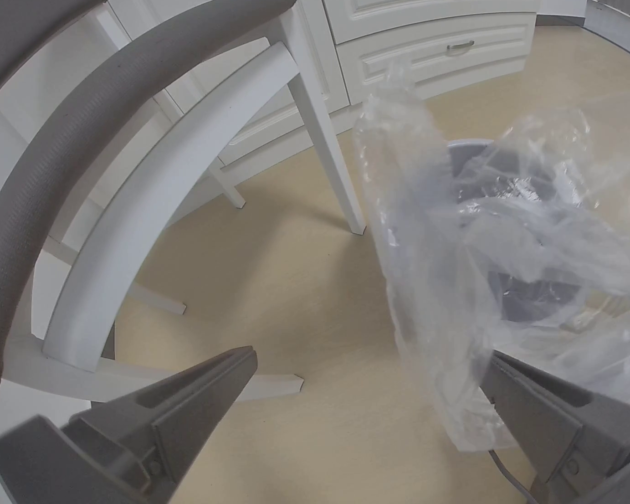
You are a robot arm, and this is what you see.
Is the point at (343, 273) at less than 0.61 meters from the camera?
Answer: yes
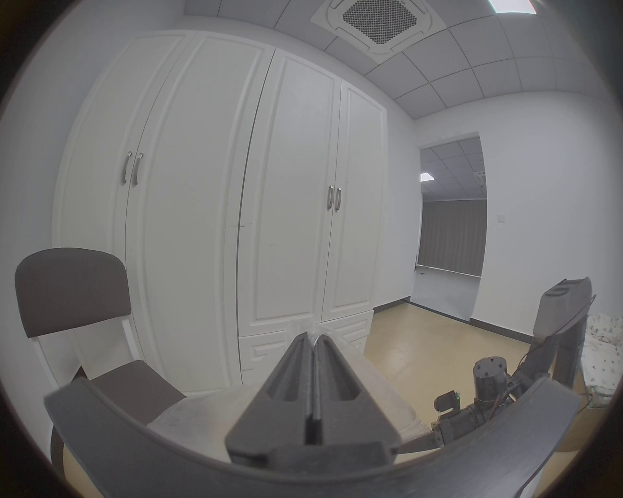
Is the point at (189, 349) at less than 1 meter from the camera?
Answer: yes
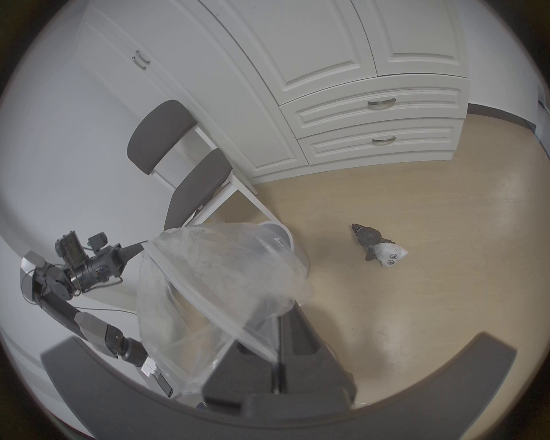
Is the point at (337, 227) at less than 0.49 meters from the camera?
Answer: no
